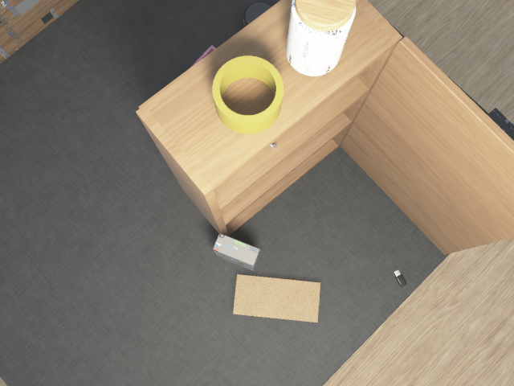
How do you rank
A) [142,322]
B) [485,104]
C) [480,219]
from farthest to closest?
[485,104]
[142,322]
[480,219]

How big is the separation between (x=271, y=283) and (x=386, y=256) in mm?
280

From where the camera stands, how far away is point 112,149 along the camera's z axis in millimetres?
1273

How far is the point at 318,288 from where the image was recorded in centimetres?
118.7

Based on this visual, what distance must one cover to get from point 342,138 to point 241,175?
39.8cm

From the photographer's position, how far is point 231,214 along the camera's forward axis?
1.055m

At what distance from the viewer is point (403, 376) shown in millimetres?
1775

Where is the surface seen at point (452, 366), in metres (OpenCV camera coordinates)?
(0.672, 0.595, 1.784)

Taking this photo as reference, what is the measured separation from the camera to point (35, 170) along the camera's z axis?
1.261 meters

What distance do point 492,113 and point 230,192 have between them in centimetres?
72.5

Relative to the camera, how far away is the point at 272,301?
1180 millimetres

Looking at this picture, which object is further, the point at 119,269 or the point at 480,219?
the point at 119,269

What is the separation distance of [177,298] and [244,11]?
0.730 m

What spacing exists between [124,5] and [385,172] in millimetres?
797

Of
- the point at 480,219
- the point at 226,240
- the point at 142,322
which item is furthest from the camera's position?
the point at 142,322

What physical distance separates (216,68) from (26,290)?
2.518ft

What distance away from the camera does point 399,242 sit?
1.232 m

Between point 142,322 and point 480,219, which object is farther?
point 142,322

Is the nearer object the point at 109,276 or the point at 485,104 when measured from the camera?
the point at 109,276

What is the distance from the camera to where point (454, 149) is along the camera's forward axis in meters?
0.855

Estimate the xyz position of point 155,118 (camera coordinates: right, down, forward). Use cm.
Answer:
(-14.4, -10.6, 73.7)

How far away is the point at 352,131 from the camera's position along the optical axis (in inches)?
45.24

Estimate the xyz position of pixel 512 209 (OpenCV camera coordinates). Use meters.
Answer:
(0.413, 0.027, 0.838)
